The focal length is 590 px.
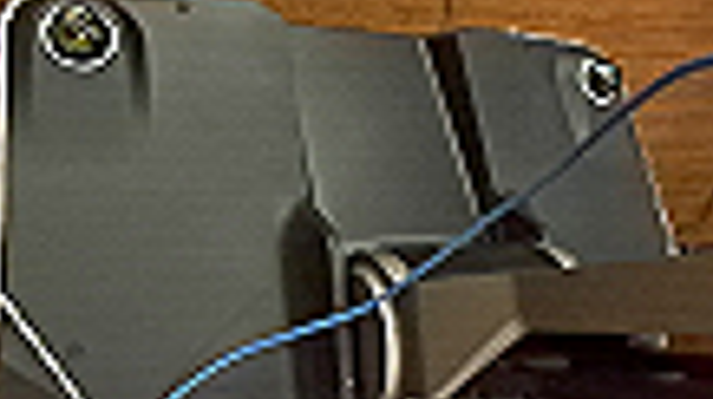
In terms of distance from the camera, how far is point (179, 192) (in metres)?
0.449

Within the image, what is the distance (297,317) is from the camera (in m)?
0.446

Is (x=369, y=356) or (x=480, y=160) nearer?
(x=369, y=356)

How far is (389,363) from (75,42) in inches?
12.96

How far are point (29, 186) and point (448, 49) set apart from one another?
1.401 feet

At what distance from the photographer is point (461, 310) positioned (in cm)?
35.6

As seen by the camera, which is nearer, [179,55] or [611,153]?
[179,55]

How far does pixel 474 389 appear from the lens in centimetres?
37.0

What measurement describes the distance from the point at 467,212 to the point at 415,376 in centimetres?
24.4

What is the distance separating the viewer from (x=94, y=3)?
0.453 metres

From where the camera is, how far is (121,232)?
42.5cm

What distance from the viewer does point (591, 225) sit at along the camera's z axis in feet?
2.069

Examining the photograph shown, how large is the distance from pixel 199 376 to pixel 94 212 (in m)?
0.140

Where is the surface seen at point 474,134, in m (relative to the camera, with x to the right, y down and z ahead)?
(0.118, -0.066, 0.603)

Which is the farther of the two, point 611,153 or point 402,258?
point 611,153

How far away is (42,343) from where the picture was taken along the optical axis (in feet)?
1.263

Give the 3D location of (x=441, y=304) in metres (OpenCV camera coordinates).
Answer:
(0.052, 0.064, 0.366)

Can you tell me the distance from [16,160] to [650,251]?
2.036 ft

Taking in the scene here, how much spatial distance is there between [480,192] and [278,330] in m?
0.258

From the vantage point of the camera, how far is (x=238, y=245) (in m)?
0.451

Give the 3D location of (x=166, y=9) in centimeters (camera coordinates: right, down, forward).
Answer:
(-15.9, -15.9, 49.1)
